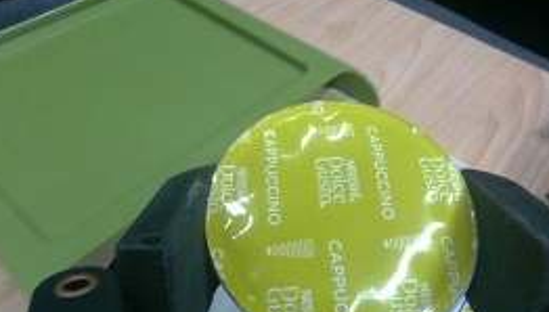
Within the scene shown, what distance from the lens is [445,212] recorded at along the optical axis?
8.9 centimetres

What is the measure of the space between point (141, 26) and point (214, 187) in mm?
143

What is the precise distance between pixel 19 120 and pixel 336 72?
4.71 inches

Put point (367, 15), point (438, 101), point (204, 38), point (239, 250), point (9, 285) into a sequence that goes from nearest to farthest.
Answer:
point (239, 250) → point (204, 38) → point (9, 285) → point (438, 101) → point (367, 15)

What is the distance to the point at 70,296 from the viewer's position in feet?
0.221

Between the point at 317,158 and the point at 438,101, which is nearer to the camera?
the point at 317,158

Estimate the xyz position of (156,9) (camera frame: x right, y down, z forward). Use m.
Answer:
(-0.055, -0.069, 0.222)

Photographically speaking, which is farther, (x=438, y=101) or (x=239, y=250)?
(x=438, y=101)

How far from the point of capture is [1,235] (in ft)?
0.429

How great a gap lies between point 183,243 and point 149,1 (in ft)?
0.589

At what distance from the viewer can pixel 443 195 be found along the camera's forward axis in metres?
0.091

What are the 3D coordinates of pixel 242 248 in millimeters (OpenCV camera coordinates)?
(-6, 18, 87)

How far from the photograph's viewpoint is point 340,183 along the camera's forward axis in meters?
0.093

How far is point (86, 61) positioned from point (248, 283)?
146 mm

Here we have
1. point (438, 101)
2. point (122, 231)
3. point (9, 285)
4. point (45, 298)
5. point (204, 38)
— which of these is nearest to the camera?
point (45, 298)

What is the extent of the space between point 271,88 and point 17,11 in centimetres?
158.2

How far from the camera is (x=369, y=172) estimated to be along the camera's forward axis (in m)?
0.094

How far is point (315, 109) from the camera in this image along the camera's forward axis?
0.339 ft

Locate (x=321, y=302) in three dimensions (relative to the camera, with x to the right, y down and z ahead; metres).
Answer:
(0.009, 0.027, 0.081)

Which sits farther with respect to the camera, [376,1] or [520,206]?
[376,1]

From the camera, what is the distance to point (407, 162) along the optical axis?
0.311 feet

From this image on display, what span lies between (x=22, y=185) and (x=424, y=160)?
12.3 centimetres

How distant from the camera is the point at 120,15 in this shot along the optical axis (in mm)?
218
